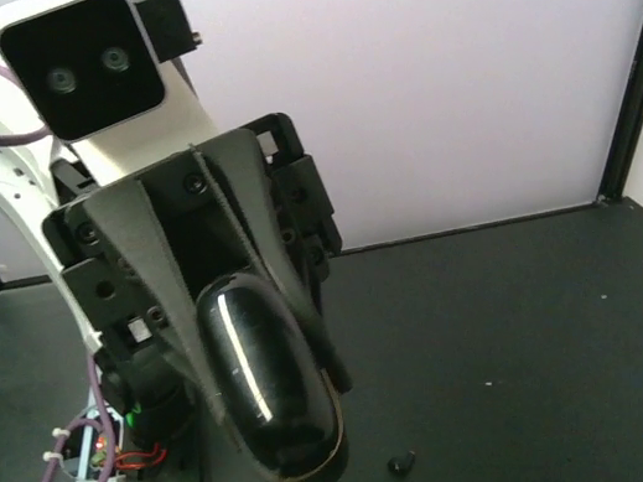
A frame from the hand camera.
**Question:** nearer the camera? point (227,367) or point (633,316)
1: point (633,316)
2: point (227,367)
**Answer:** 2: point (227,367)

**Question:** How far back from the lens is point (135,431)?
1: 775mm
2: 528mm
**Answer:** 2: 528mm

**Question:** What's the camera's distance to point (269,374)?
1: 50mm
2: 75mm
3: 114mm
**Answer:** 3: 114mm

**Question:** What's the depth of point (6,191) in this frame?
1: 2782mm
2: 1522mm
3: 832mm
4: 455mm
**Answer:** 4: 455mm

**Question:** Find the depth of point (585,290).
1: 429mm
2: 258mm
3: 155mm
4: 713mm
**Answer:** 4: 713mm

